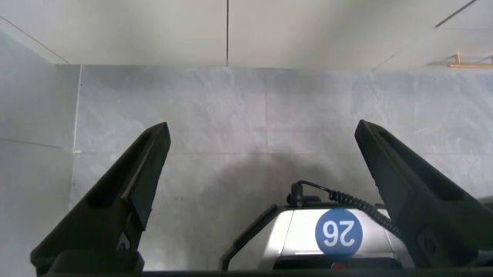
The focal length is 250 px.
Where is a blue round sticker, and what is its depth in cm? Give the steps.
Pixel: (337, 229)
Edges: (338, 208), (338, 256)
Size in the image = 256 − 208 = 48 px
Actual size ≈ 9.4 cm
Depth = focal length × actual size / size in the image = 250 × 9.4 / 48 = 49.0 cm
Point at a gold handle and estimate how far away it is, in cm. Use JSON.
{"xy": [457, 65], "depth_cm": 61.6}
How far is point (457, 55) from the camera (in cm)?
61.4
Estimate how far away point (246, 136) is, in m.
0.757
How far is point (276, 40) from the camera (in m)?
0.538
